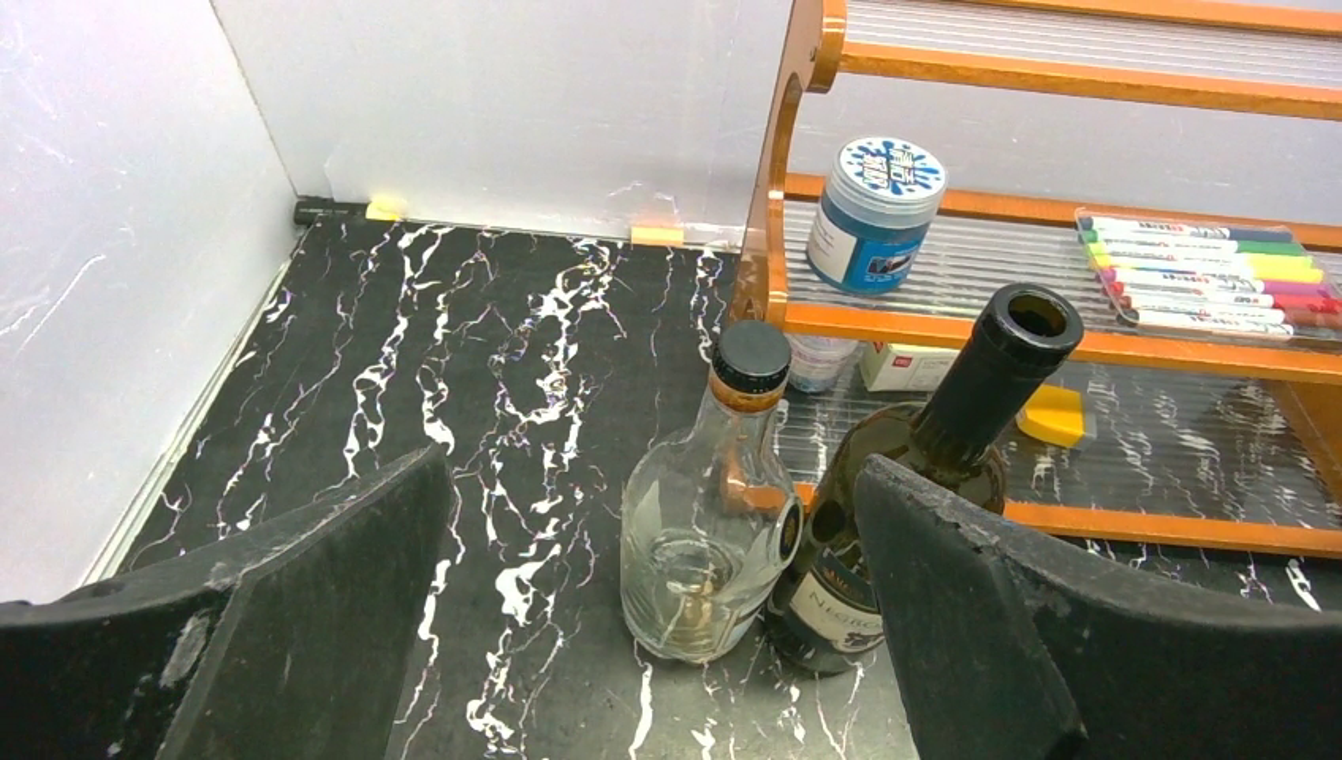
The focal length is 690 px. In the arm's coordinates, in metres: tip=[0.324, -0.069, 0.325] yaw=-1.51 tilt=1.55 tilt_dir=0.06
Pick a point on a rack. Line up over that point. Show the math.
Rack: pixel (841, 38)
Where the gripper would land: (611, 755)
Error right in the image ≈ 0.084 m
Error up in the image ≈ 0.231 m
Image right, in the arm's axes = (cos(yaw), sin(yaw)) = (cos(-1.51), sin(-1.51)) = (0.061, -0.998)
Image up, in the arm's axes = (-sin(yaw), cos(yaw)) = (0.998, 0.061)
Move = error right × image right + error up × image up = 0.084 × (0.061, -0.998) + 0.231 × (0.998, 0.061) = (0.236, -0.070) m
New position = tip + move = (0.324, -0.069) + (0.236, -0.070) = (0.560, -0.139) m
Length of the move = √(0.236² + (-0.070)²) = 0.246 m
Lined up before moving (within 0.02 m)? 0.246 ≥ 0.02, so no
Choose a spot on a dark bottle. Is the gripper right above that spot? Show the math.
Dark bottle: pixel (939, 434)
Where the gripper would land: (611, 755)
Error right in the image ≈ 0.114 m
Error up in the image ≈ 0.068 m
Image right, in the arm's axes = (cos(yaw), sin(yaw)) = (cos(-1.51), sin(-1.51)) = (0.061, -0.998)
Image up, in the arm's axes = (-sin(yaw), cos(yaw)) = (0.998, 0.061)
Move = error right × image right + error up × image up = 0.114 × (0.061, -0.998) + 0.068 × (0.998, 0.061) = (0.075, -0.110) m
New position = tip + move = (0.324, -0.069) + (0.075, -0.110) = (0.399, -0.179) m
Length of the move = √(0.075² + (-0.110)²) = 0.133 m
Lined up (within 0.02 m)? 0.133 ≥ 0.02, so no
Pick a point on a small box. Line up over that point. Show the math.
Small box: pixel (901, 368)
Where the gripper would land: (611, 755)
Error right in the image ≈ 0.205 m
Error up in the image ≈ 0.253 m
Image right, in the arm's axes = (cos(yaw), sin(yaw)) = (cos(-1.51), sin(-1.51)) = (0.061, -0.998)
Image up, in the arm's axes = (-sin(yaw), cos(yaw)) = (0.998, 0.061)
Move = error right × image right + error up × image up = 0.205 × (0.061, -0.998) + 0.253 × (0.998, 0.061) = (0.265, -0.189) m
New position = tip + move = (0.324, -0.069) + (0.265, -0.189) = (0.589, -0.258) m
Length of the move = √(0.265² + (-0.189)²) = 0.325 m
Lined up before moving (within 0.02 m)? 0.325 ≥ 0.02, so no
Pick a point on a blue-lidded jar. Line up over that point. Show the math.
Blue-lidded jar: pixel (882, 193)
Where the gripper would land: (611, 755)
Error right in the image ≈ 0.127 m
Error up in the image ≈ 0.227 m
Image right, in the arm's axes = (cos(yaw), sin(yaw)) = (cos(-1.51), sin(-1.51)) = (0.061, -0.998)
Image up, in the arm's axes = (-sin(yaw), cos(yaw)) = (0.998, 0.061)
Move = error right × image right + error up × image up = 0.127 × (0.061, -0.998) + 0.227 × (0.998, 0.061) = (0.234, -0.113) m
New position = tip + move = (0.324, -0.069) + (0.234, -0.113) = (0.558, -0.182) m
Length of the move = √(0.234² + (-0.113)²) = 0.260 m
Lined up before moving (within 0.02 m)? 0.260 ≥ 0.02, so no
